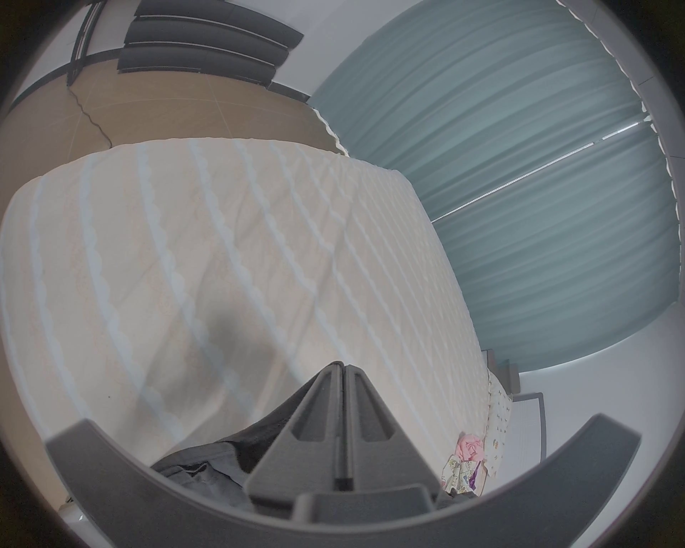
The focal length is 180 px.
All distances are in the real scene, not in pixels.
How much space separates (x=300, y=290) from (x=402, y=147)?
5.005 feet

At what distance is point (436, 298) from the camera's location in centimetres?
65.0

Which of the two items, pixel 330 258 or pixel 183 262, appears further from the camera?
pixel 330 258

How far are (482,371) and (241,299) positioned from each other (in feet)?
4.762

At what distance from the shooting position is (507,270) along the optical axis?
113.1 cm

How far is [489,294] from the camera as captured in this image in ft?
4.192

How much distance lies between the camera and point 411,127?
1144 millimetres

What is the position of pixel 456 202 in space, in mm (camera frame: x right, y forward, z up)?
(839, 1173, 523)

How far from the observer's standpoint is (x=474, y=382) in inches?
30.28

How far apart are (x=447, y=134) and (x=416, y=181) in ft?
1.407

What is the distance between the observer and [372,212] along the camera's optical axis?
512mm

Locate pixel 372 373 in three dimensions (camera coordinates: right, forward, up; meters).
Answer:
(0.053, 0.299, -0.174)

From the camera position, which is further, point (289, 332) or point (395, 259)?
point (395, 259)

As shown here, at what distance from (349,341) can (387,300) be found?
0.156m

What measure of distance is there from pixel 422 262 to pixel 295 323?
1.854 ft

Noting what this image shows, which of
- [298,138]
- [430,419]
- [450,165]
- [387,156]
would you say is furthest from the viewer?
[387,156]

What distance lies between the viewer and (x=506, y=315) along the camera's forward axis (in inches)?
48.97

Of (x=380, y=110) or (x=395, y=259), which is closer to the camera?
(x=395, y=259)

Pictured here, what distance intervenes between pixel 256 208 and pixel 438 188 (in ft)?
4.575

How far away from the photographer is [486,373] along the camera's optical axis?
1048 mm

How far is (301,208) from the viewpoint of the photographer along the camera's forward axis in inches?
12.67

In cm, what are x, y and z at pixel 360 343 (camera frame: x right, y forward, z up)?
(3.3, 30.7, -11.9)

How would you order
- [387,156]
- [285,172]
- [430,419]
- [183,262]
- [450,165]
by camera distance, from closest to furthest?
1. [183,262]
2. [285,172]
3. [430,419]
4. [450,165]
5. [387,156]
